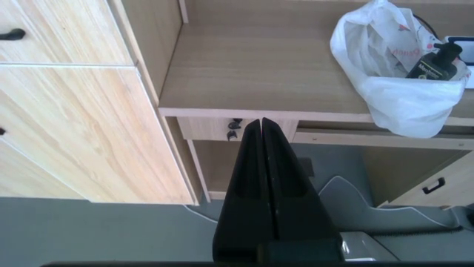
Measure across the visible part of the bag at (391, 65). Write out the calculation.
Physical span ≈ 32.3 cm
Opposite edges: (342, 16), (445, 119)
Span in pixels = √((445 - 342)² + (119 - 16)²) = 146 px
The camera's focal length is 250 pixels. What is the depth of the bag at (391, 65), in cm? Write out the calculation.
Distance = focal length × physical span / span in pixels = 250 × 32.3 / 146 = 55.3 cm
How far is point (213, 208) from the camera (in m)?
1.09
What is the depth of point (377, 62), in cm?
59.1
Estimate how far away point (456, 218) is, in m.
1.06
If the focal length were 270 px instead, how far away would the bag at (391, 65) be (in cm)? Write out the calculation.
Distance = focal length × physical span / span in pixels = 270 × 32.3 / 146 = 59.7 cm
